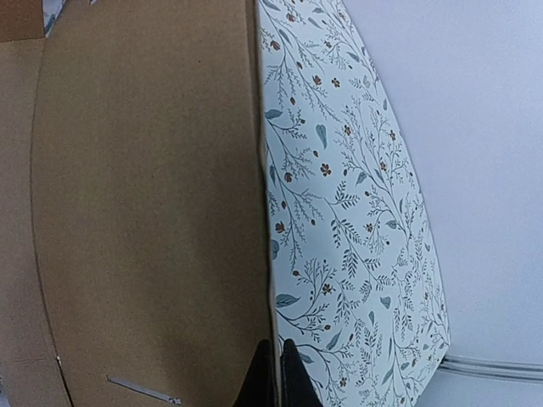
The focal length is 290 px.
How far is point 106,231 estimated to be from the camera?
0.562ft

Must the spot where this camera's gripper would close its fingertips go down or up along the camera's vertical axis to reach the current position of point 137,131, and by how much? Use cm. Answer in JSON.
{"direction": "up", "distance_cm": 10.0}

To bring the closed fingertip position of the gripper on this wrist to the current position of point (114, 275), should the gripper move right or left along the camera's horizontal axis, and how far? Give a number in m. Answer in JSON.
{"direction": "left", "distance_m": 0.107}

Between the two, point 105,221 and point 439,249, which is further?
point 439,249

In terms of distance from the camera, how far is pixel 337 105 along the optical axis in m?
0.382

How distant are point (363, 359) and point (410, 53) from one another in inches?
19.15

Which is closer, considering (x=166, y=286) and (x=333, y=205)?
(x=166, y=286)

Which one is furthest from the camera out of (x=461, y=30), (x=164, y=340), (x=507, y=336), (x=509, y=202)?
(x=507, y=336)

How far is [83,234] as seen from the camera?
16.9 cm

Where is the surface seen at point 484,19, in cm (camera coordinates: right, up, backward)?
(31.8, 27.5, -29.1)

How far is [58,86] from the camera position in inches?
6.69

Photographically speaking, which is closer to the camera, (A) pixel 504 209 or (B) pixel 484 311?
(A) pixel 504 209

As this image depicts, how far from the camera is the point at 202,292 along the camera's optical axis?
0.553ft

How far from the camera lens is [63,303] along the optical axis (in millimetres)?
164

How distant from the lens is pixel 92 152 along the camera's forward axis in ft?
0.568

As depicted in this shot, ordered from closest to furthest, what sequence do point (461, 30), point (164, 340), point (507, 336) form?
point (164, 340) < point (461, 30) < point (507, 336)

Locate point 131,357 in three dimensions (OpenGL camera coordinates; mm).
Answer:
(-100, -109, -166)

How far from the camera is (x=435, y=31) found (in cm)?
36.0

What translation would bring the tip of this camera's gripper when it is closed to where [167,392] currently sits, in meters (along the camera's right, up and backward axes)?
(-0.076, -0.082, -0.072)

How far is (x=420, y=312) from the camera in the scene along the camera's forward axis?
0.448 metres

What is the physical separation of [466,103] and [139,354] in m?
0.522

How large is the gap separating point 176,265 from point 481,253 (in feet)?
1.696

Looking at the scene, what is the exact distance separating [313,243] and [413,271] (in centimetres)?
24.1

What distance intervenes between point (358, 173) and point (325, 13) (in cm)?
28.2

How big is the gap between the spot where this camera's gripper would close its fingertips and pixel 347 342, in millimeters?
288

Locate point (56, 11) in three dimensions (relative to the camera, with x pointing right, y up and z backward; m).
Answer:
(-0.208, 0.183, -0.181)

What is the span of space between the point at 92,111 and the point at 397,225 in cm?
42.5
